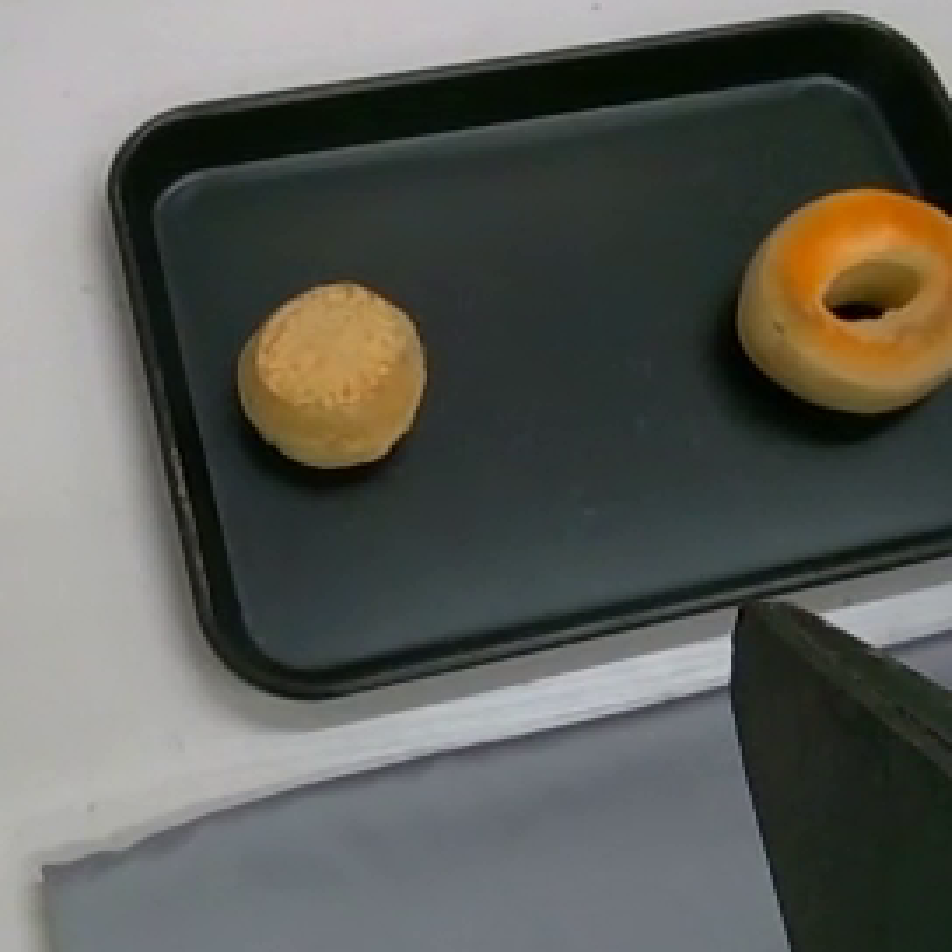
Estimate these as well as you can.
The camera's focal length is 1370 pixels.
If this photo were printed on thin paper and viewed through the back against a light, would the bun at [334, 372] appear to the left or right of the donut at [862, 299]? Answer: right
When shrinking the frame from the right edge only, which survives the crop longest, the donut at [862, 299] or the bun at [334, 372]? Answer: the bun
